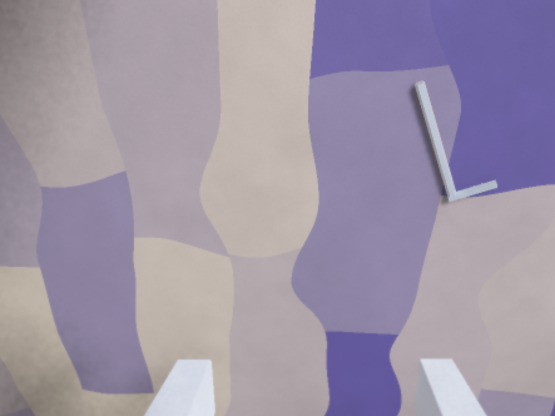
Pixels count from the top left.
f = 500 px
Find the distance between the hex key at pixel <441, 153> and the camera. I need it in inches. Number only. 9.3
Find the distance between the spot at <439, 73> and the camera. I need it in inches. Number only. 8.7
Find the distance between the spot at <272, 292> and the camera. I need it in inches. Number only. 11.8
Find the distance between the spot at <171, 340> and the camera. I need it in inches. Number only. 13.0
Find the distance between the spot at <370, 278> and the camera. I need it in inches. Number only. 11.2
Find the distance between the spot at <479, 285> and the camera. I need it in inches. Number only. 11.0
